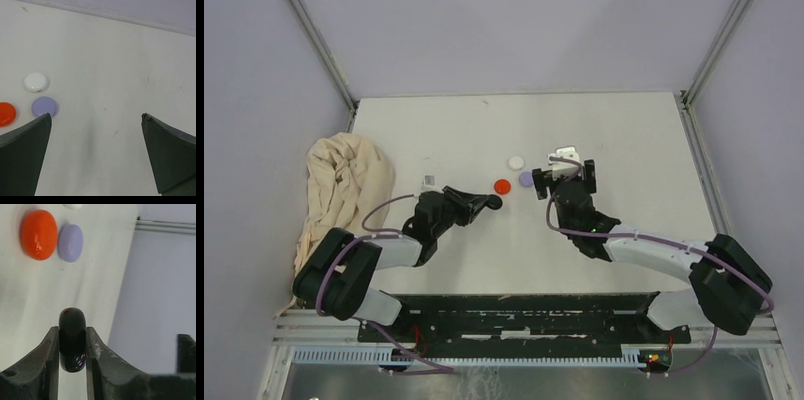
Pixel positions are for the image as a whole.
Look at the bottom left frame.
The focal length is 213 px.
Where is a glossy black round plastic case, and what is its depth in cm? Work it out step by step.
Location: (73, 350)
Edge pixels: (72, 308), (72, 372)
Apparent size = 372 - 308 = 64 px
Real size ≈ 4.6 cm
Distance from the camera = focal length × real size / apparent size = 213 × 4.6 / 64 = 15.3 cm
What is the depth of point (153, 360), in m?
0.759
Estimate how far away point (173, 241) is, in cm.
80.3
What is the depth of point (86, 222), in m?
0.347
